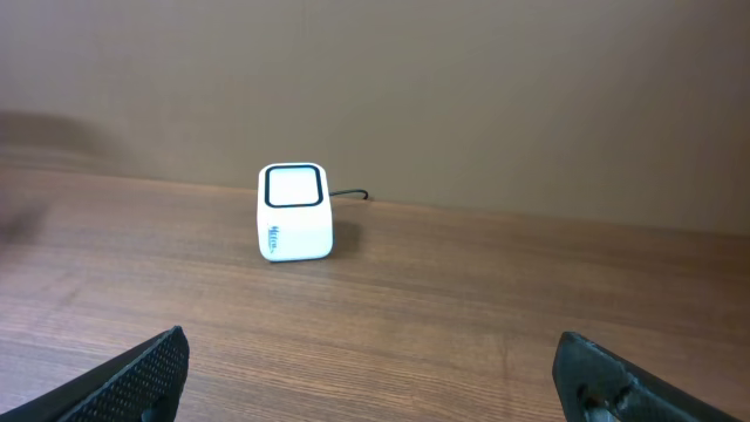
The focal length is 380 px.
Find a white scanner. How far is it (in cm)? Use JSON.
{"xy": [295, 218], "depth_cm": 45.4}
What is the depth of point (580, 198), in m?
0.589
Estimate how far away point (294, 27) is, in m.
0.550
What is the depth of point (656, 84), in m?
0.503
